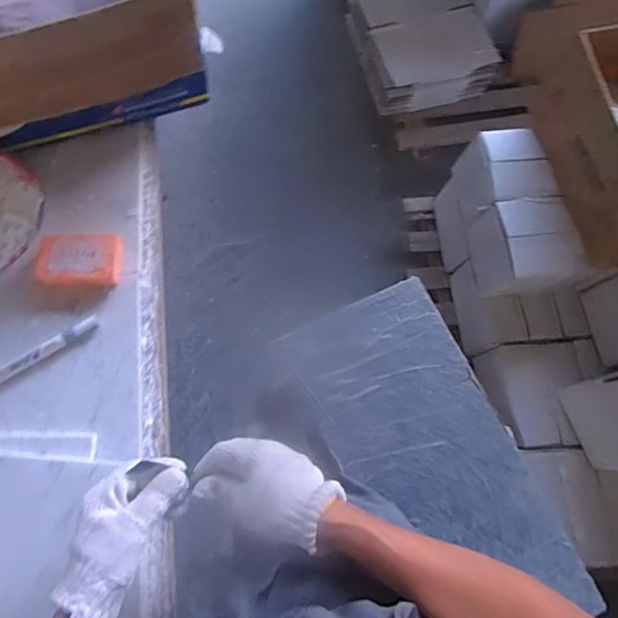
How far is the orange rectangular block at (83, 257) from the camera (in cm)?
61.7
